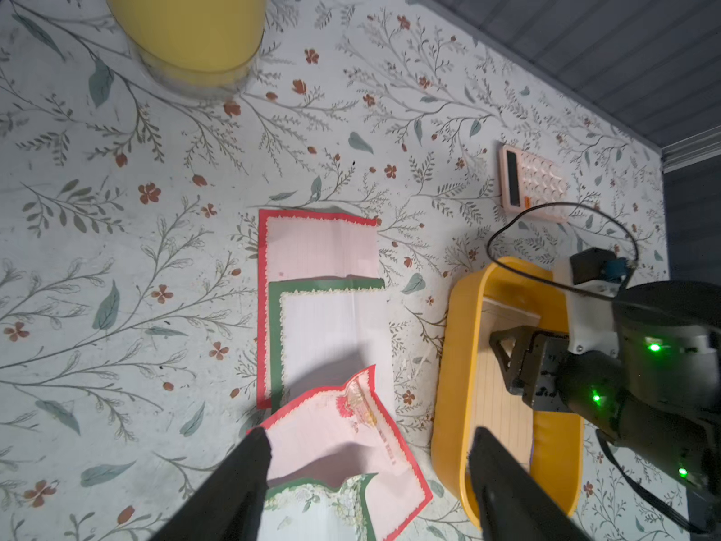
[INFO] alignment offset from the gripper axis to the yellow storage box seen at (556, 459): Right by 20.8cm, then down by 23.7cm
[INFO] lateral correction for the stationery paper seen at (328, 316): Left
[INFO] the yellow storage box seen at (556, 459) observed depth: 33.5cm
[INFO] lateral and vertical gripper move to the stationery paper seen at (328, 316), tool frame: Left by 3.8cm, then down by 8.0cm
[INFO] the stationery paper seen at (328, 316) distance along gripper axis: 17.9cm
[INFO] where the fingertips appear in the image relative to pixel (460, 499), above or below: Above
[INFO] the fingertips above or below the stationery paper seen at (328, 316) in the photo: Below
